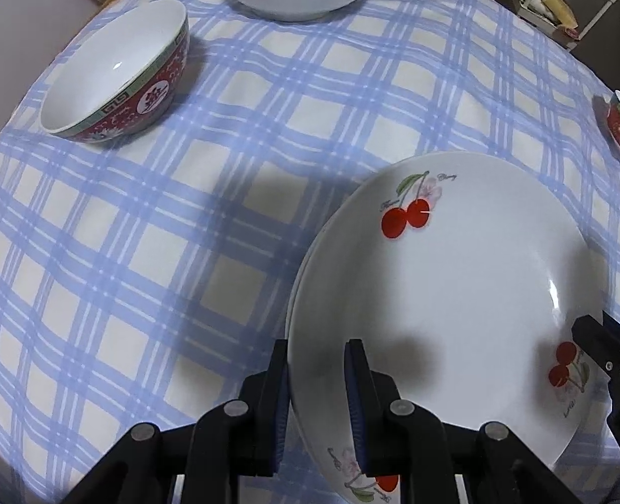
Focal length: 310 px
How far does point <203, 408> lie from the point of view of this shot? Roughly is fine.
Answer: ~0.14 m
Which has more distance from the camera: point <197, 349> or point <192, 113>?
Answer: point <192, 113>
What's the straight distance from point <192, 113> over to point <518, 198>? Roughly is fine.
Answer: ~0.20 m
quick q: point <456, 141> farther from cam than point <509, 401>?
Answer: yes
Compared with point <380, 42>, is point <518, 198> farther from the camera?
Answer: no
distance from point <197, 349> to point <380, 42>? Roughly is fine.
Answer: ~0.24 m
